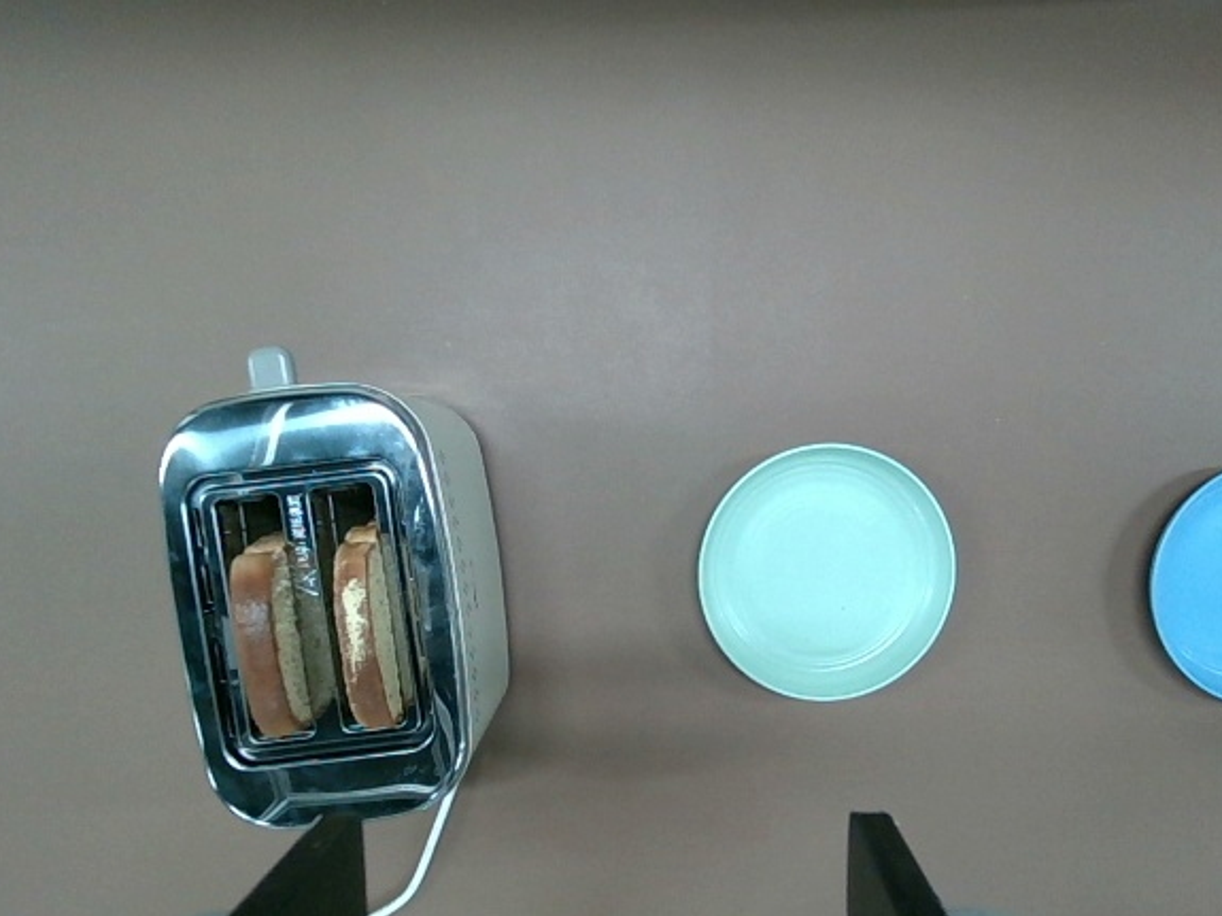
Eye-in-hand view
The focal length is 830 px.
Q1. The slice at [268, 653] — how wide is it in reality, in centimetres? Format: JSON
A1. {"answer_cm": 3.3}

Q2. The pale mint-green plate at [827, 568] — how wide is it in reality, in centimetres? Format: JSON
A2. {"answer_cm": 19.7}

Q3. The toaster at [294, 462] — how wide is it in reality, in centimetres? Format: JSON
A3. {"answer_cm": 20.6}

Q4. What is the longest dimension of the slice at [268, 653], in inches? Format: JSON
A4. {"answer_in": 4.0}

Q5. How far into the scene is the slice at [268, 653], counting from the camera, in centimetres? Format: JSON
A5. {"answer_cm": 41.5}

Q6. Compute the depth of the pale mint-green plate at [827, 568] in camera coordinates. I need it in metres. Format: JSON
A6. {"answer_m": 0.643}

